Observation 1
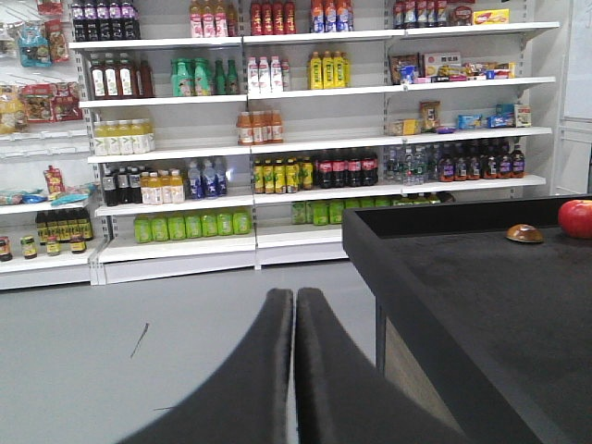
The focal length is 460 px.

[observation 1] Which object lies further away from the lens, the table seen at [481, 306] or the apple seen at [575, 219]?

apple

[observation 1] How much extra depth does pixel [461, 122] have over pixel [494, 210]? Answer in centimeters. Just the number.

176

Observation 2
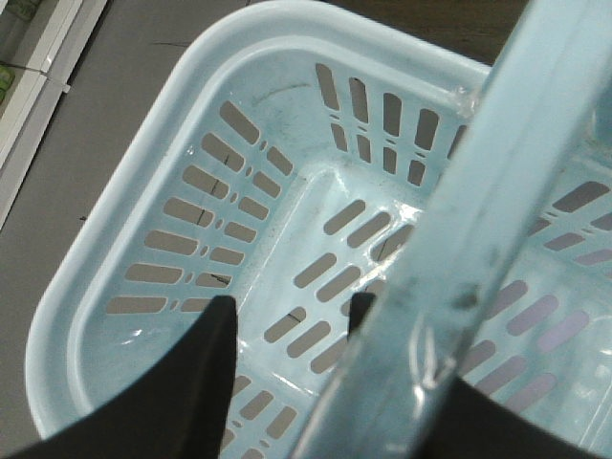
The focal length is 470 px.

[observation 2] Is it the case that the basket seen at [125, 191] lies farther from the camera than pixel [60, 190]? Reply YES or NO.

NO

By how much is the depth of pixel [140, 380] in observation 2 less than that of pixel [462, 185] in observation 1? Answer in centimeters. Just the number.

266

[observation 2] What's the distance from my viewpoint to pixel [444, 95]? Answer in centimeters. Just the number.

18

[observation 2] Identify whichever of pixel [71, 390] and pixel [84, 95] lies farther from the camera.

pixel [84, 95]

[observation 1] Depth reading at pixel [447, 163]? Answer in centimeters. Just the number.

279

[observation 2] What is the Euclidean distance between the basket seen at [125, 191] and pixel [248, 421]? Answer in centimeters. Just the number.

18

